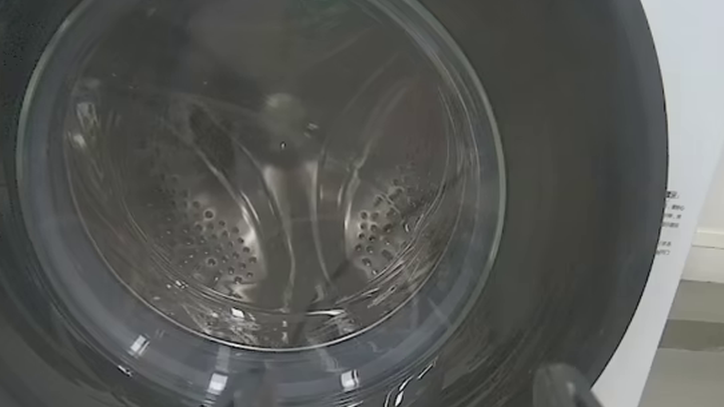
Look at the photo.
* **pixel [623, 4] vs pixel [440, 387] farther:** pixel [440, 387]
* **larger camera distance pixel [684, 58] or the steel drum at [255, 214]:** the steel drum at [255, 214]
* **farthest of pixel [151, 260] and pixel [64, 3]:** pixel [151, 260]
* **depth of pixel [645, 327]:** 45.5 centimeters
